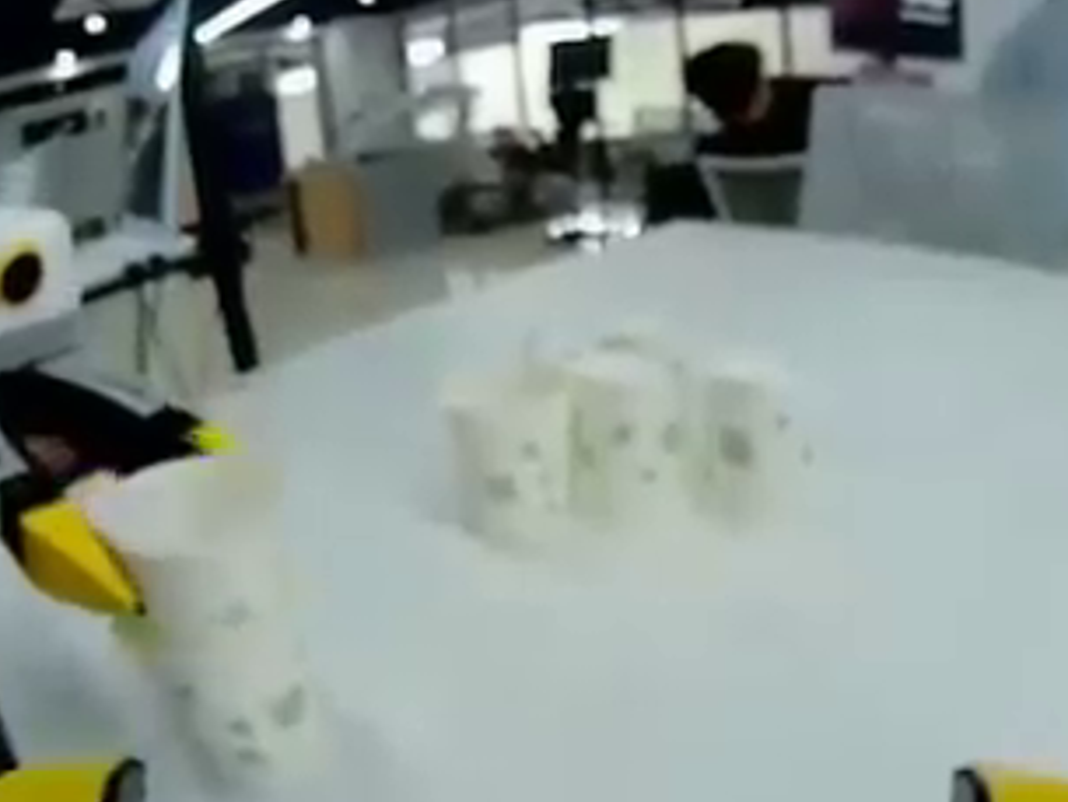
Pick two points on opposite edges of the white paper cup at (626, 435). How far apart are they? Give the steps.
Physical size ≈ 6.0 cm
Opposite edges: (576, 438), (687, 432)
Size in the image = √((687 − 576)² + (438 − 432)²) = 111 px
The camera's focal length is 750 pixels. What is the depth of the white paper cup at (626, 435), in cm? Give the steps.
Distance = focal length × physical size ÷ size in the image = 750 × 6.0 ÷ 111 = 40.5 cm
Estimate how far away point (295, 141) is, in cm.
518.6
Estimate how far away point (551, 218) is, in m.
5.320
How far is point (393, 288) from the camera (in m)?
4.543
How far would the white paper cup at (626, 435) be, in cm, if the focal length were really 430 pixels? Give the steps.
Distance = focal length × physical size ÷ size in the image = 430 × 6.0 ÷ 111 = 23.2 cm
